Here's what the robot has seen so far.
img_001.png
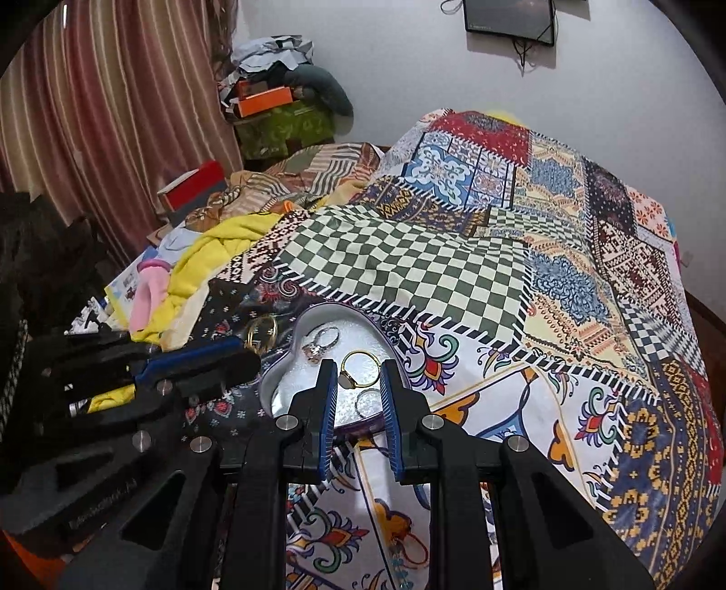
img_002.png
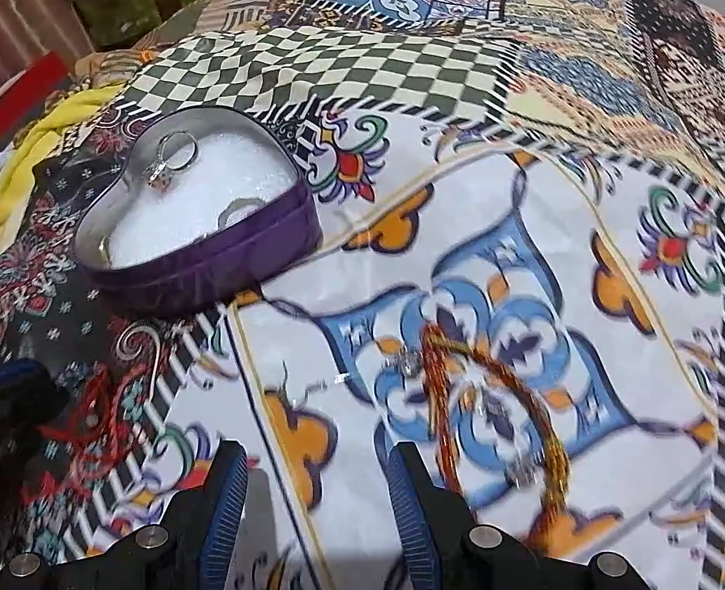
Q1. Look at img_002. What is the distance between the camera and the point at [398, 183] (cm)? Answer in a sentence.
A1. The camera's distance to the point at [398, 183] comes out to 16.9 cm.

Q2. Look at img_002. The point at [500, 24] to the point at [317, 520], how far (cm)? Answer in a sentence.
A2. The straight-line distance between the point at [500, 24] and the point at [317, 520] is 49.3 cm.

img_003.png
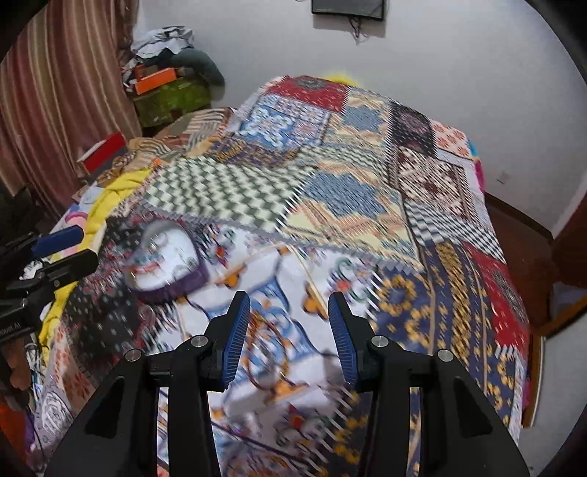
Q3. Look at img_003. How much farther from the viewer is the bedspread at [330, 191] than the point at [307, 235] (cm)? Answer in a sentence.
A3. How much farther the bedspread at [330, 191] is than the point at [307, 235] from the camera: 5.9 cm.

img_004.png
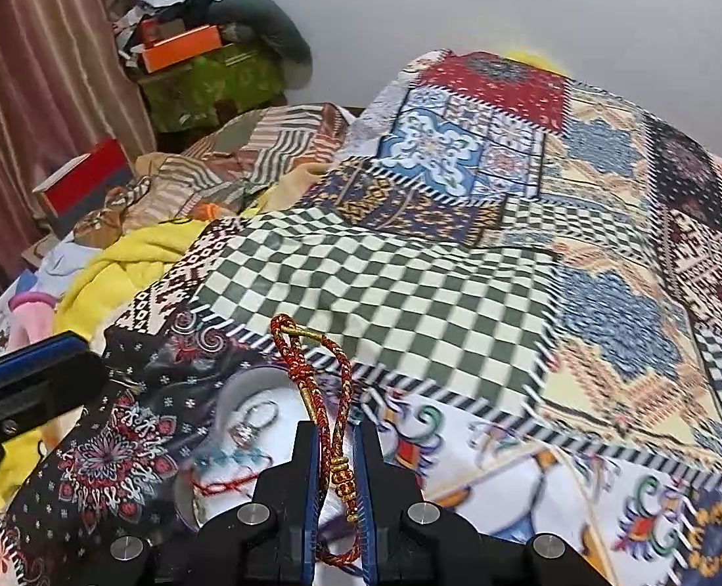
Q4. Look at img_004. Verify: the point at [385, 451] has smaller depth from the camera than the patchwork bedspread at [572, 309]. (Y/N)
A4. Y

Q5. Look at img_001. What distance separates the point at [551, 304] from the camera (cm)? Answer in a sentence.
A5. The point at [551, 304] is at a depth of 20.6 cm.

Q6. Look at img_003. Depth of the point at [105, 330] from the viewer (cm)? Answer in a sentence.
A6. Measured from the camera, the point at [105, 330] is 18.8 cm away.

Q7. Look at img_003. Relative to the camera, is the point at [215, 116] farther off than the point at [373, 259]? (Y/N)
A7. Y

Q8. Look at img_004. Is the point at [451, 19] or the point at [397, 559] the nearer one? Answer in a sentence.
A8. Between the point at [451, 19] and the point at [397, 559], the one more in the foreground is the point at [397, 559].

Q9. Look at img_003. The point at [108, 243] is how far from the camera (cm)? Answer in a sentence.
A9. The point at [108, 243] lies at roughly 26.1 cm from the camera.

